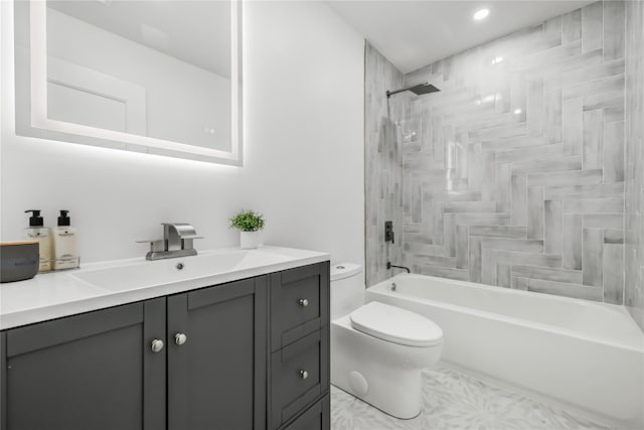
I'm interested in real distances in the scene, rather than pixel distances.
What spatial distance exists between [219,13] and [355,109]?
120 centimetres

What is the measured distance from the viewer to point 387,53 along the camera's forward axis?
2682mm

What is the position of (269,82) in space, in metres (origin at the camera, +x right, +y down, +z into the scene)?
(-0.30, -0.76, 1.64)

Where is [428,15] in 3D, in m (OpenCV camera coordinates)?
(0.80, -1.51, 2.18)

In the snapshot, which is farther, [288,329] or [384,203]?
[384,203]

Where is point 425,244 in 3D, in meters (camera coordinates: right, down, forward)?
(1.04, 0.29, 2.90)

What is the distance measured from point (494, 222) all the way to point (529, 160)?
1.84 feet

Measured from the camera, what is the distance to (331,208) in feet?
6.79

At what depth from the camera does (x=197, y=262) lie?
1192 millimetres

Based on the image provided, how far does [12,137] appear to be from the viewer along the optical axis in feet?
2.88

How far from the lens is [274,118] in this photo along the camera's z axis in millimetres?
1663

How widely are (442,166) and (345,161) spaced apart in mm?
1128

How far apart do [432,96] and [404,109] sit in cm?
28

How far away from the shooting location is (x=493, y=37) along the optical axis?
247 centimetres

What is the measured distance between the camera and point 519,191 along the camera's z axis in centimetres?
238

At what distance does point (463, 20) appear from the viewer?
2240mm

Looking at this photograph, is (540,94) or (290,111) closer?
(290,111)

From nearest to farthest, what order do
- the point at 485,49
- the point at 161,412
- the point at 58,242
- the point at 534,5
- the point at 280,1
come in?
the point at 161,412
the point at 58,242
the point at 280,1
the point at 534,5
the point at 485,49

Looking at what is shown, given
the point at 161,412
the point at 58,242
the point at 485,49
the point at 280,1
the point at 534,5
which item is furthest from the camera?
the point at 485,49

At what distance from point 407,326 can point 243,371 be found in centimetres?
101

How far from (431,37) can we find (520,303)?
2.30 meters

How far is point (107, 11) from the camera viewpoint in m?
1.07

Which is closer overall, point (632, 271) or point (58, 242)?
point (58, 242)
